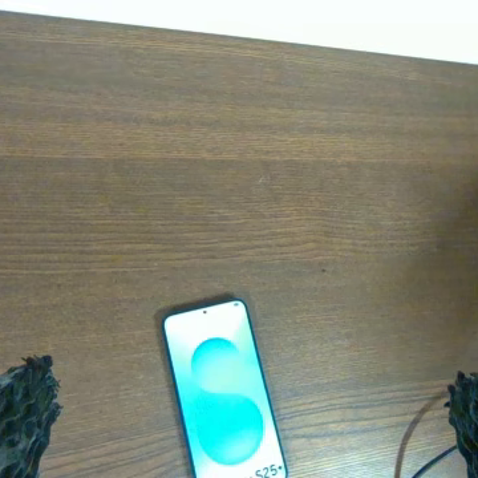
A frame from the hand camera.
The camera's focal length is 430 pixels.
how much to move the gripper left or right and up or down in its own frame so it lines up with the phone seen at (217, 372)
left 1.4 in, then down 7.4 in

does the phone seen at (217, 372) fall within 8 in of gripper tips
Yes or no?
no

